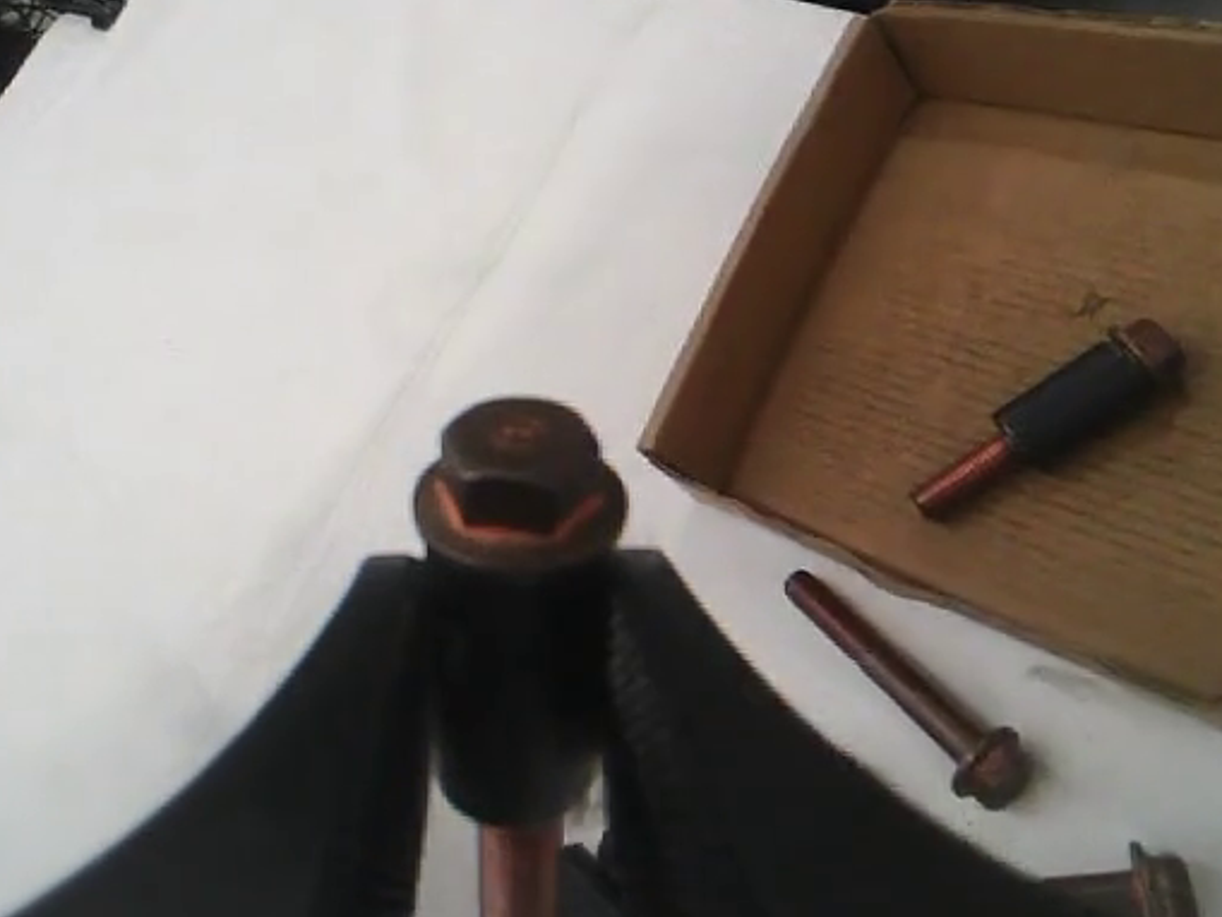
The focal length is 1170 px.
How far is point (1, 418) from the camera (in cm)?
56.1
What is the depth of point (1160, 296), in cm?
31.1
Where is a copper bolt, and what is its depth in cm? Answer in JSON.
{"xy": [990, 759], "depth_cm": 27.2}
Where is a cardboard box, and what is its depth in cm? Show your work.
Position in the image: (1004, 183)
Endpoints: (956, 606), (1007, 10)
Size in the image = √((1007 − 956)² + (606 − 10)²) = 598 px
Actual size ≈ 16.3 cm
Depth = focal length × actual size / size in the image = 1170 × 16.3 / 598 = 31.9 cm
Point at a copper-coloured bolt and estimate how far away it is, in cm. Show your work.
Position in the image: (1112, 378)
Endpoints: (923, 511), (1173, 337)
Size in the image = √((1173 − 923)² + (511 − 337)²) = 305 px
Actual size ≈ 7.4 cm
Depth = focal length × actual size / size in the image = 1170 × 7.4 / 305 = 28.4 cm
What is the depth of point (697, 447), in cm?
33.5
